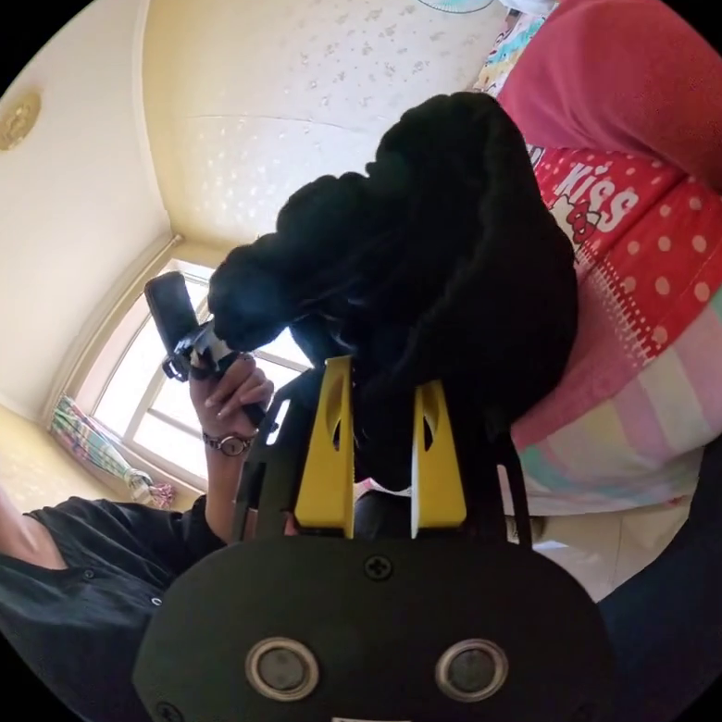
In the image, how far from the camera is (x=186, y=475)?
1.648 meters

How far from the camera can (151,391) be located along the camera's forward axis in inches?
75.85

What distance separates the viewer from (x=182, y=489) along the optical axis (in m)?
1.508

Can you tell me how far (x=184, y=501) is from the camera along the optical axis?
1.468m

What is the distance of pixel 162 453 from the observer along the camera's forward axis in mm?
1708

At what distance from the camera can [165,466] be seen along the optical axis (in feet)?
5.384
